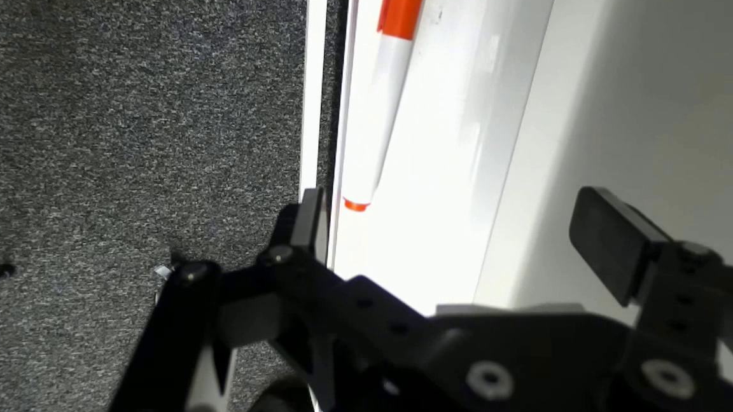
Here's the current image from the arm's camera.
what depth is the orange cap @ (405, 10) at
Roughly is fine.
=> 8 inches
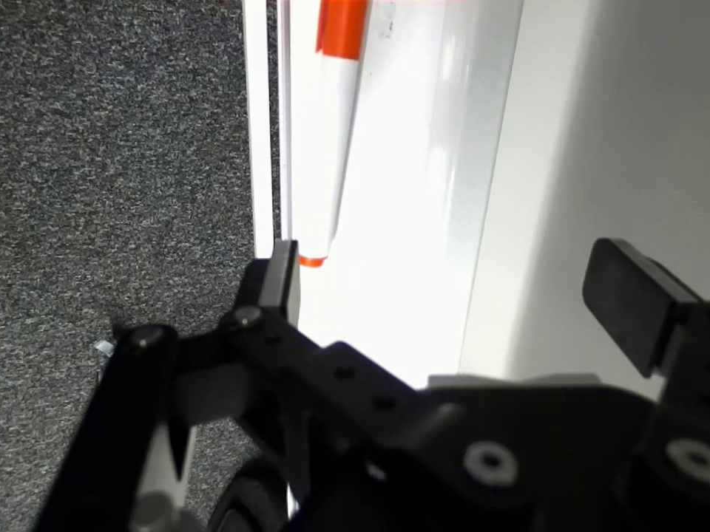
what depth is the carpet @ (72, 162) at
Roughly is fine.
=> 31 inches
